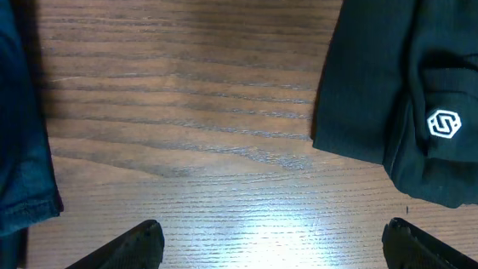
1. From the camera's perspective, should a hand pushing the white logo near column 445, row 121 sideways toward the gripper start on its left or right side?
Right.
2. Without any mirroring error, which side of the gripper does the white logo show up on in the camera image, left or right?
Right.
3. Is the part of the black garment near column 437, row 49 lost if only the right half of the frame is kept?
No.
